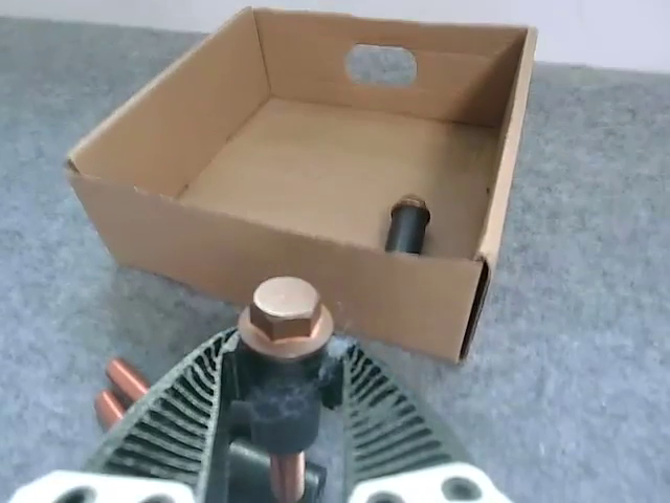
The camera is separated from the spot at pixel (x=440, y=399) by 19.7 cm.
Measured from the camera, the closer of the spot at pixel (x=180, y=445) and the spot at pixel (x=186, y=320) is the spot at pixel (x=180, y=445).
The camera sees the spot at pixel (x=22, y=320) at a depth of 24.3 cm.
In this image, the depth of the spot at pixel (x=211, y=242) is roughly 21.2 cm.
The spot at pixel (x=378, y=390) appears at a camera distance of 9.8 cm.
